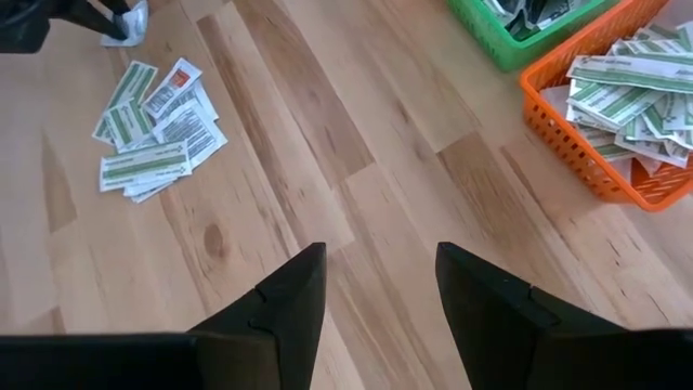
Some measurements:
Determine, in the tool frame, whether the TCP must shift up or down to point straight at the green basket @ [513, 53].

up

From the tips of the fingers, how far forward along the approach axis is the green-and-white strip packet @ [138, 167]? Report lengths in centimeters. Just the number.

21.4

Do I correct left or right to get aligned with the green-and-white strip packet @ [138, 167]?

left

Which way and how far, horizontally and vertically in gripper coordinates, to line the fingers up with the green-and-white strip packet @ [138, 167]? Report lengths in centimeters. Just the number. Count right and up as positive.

-21.0, -3.3

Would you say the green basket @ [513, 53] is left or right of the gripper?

right

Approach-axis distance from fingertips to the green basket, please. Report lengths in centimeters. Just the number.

16.6

